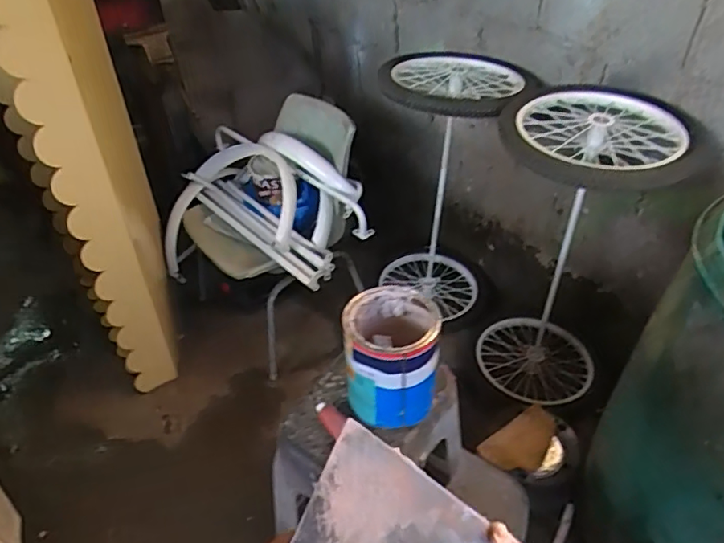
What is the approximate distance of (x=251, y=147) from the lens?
1746 mm

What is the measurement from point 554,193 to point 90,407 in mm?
1626

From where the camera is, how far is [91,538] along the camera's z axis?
4.960 ft

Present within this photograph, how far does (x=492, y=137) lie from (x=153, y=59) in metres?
1.064

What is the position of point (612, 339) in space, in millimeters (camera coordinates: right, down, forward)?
(784, 212, 1734)

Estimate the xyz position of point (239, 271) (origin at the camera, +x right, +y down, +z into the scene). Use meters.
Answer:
(-0.358, -0.001, 1.616)

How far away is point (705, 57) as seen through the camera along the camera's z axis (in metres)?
1.222

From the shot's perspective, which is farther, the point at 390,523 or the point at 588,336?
the point at 588,336

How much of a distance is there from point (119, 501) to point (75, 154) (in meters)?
0.984

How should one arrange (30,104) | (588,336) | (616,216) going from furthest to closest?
1. (588,336)
2. (616,216)
3. (30,104)

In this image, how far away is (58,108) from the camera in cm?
116.1

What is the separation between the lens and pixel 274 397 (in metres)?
1.777

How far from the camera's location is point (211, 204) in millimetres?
1876

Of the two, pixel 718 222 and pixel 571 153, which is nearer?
pixel 718 222

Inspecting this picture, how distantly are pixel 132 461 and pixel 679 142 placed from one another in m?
1.688

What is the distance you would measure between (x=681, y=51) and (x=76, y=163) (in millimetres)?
1399

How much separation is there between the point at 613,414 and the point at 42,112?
55.55 inches

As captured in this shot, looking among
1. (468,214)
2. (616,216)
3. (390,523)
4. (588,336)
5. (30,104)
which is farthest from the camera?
(468,214)

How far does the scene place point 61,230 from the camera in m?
2.239

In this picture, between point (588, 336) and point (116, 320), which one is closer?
point (116, 320)

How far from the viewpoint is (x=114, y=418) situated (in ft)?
5.721

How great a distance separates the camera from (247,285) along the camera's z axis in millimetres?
2094

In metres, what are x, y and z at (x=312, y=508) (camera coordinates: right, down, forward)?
(-0.029, 0.138, 0.323)
